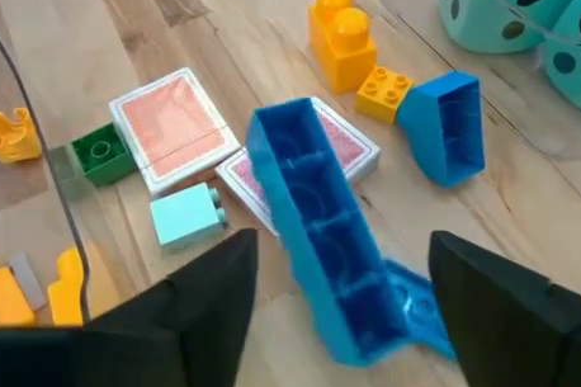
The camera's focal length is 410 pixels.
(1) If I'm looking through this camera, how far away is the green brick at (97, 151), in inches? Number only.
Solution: 11.3
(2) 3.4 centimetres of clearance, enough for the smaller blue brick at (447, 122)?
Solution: No.
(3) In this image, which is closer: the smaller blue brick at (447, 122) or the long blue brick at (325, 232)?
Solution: long blue brick
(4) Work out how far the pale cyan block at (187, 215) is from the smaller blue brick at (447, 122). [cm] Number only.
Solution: 17.8
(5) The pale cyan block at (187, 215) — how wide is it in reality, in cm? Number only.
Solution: 4.2
